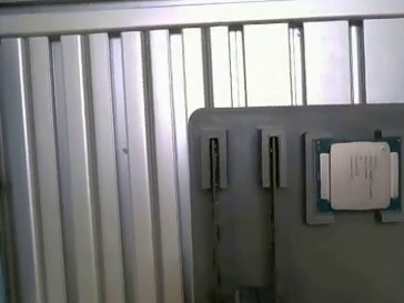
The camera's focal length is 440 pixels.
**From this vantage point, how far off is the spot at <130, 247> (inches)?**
11.8in

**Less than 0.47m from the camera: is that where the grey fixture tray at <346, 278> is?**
yep

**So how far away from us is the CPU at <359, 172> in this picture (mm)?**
266mm

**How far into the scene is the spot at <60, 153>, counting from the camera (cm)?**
30.2cm

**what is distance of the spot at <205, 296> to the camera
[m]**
0.286m

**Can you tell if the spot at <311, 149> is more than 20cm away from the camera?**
yep

